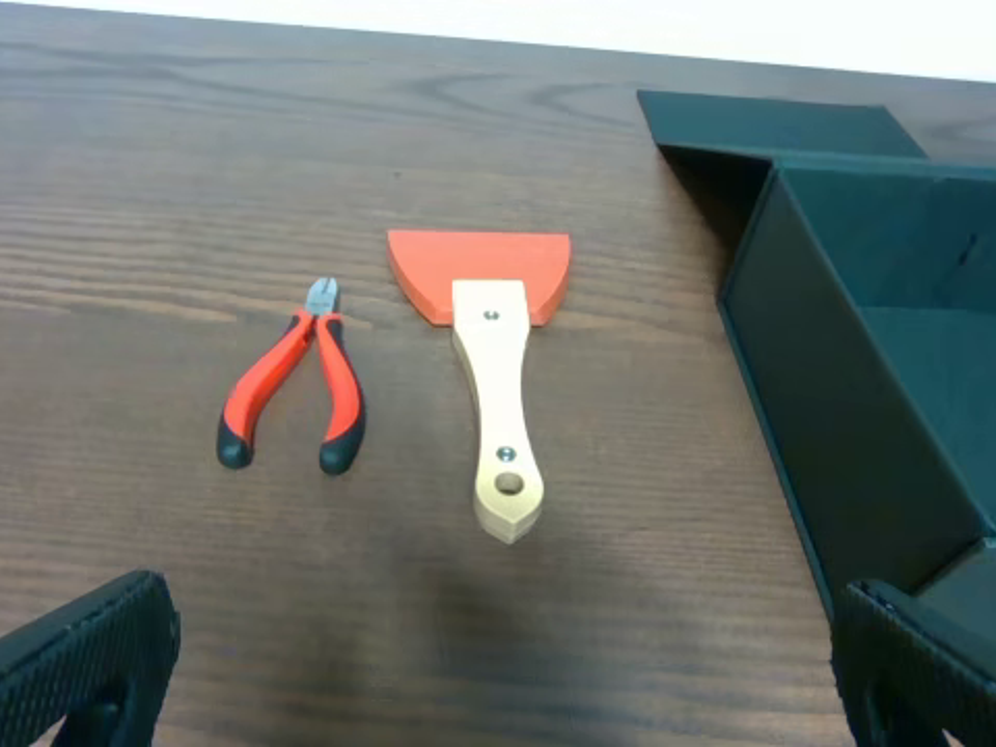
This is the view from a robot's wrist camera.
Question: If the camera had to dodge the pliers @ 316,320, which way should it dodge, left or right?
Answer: right

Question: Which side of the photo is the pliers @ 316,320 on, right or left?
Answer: left

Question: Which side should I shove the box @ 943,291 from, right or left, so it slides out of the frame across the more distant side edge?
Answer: right

